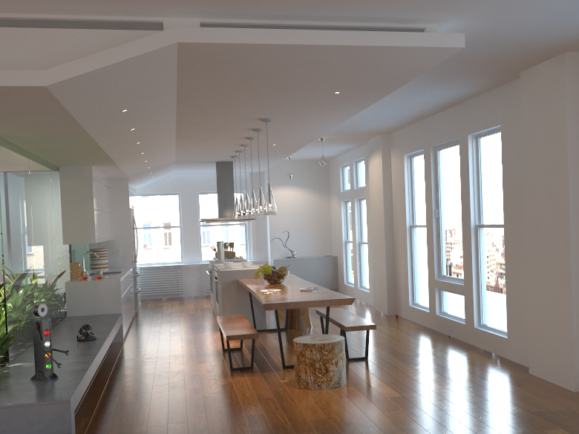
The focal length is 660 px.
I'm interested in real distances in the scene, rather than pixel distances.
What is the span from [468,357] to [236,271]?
3.55 metres

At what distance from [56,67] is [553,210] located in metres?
3.92

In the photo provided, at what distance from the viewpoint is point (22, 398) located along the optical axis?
4.33 metres

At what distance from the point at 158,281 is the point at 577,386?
32.2ft

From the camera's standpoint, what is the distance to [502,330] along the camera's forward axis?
6693mm

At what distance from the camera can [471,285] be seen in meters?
7.21

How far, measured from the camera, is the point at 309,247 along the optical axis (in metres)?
13.6

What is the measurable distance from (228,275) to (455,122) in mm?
3632

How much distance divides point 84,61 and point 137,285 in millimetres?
8765

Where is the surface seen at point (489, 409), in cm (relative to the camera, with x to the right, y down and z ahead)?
(149, 143, 480)

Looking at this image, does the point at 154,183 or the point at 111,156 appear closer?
the point at 111,156

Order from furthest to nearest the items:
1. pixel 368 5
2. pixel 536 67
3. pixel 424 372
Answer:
pixel 424 372, pixel 536 67, pixel 368 5

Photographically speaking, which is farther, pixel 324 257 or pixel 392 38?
pixel 324 257

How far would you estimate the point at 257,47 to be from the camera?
406 centimetres

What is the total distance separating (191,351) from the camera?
25.1ft

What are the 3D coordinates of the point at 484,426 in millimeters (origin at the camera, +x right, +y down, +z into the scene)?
(1331, 1435, 4400)

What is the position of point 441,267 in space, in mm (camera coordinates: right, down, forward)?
(1910, 635, 8194)

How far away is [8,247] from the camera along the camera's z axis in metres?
5.71

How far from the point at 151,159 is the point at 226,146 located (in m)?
1.13

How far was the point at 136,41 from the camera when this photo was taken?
3.86 meters

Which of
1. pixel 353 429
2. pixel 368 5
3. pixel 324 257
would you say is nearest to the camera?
pixel 368 5

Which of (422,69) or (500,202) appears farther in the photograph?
(500,202)

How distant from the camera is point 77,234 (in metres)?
8.44
